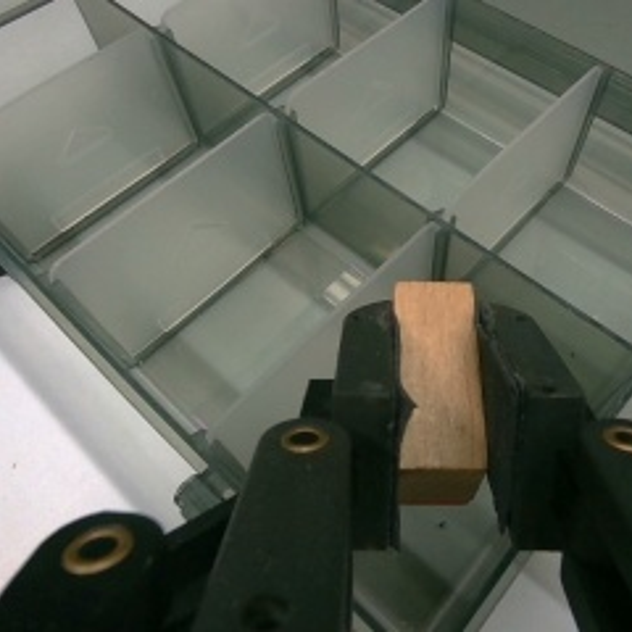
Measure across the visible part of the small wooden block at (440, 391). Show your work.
True span ~ 3.5 cm
Endpoints: (439, 282), (442, 503)
Span in the image = sqrt((442 - 439)**2 + (503 - 282)**2) = 221 px
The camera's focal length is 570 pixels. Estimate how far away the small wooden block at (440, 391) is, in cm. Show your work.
Depth = focal length * true span / span in the image = 570 * 3.5 / 221 = 9.0 cm
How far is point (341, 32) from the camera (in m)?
0.200
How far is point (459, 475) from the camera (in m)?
0.082
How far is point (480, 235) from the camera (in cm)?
14.4
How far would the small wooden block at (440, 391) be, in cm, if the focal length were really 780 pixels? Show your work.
Depth = focal length * true span / span in the image = 780 * 3.5 / 221 = 12.4 cm
